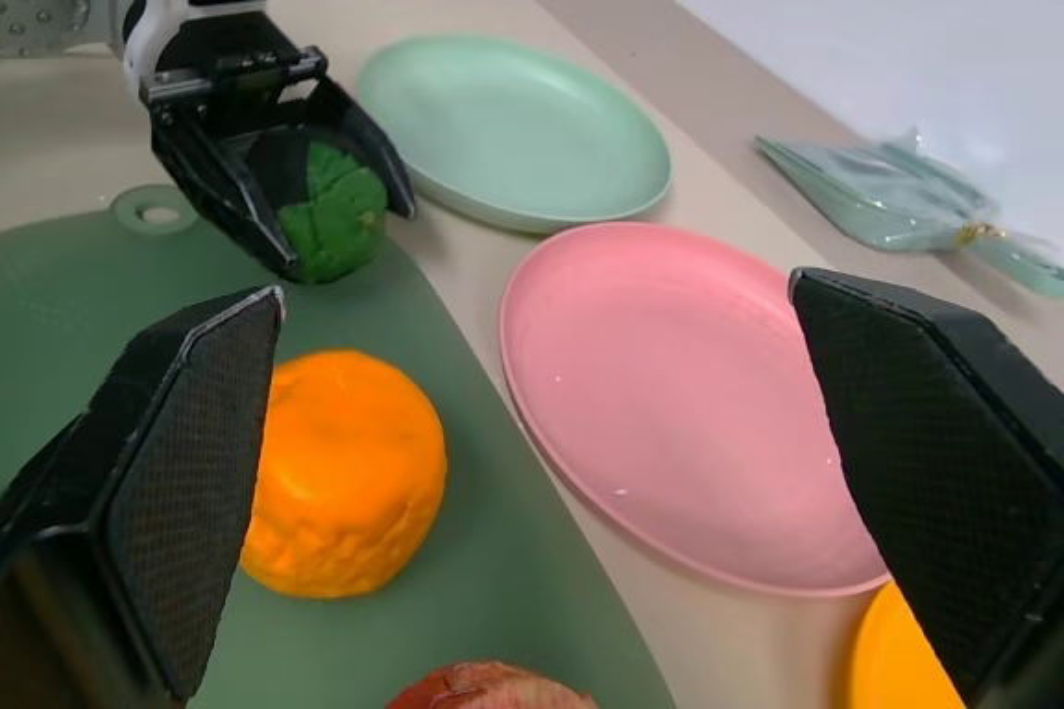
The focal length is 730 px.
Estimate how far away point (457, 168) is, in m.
0.424
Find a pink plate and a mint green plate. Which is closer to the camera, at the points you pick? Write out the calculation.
Pink plate: at (664, 384), depth: about 33.4 cm
Mint green plate: at (507, 132), depth: about 47.1 cm
Depths: 33.4 < 47.1
Closer: pink plate
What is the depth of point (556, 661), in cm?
23.0
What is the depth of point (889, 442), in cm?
7.9
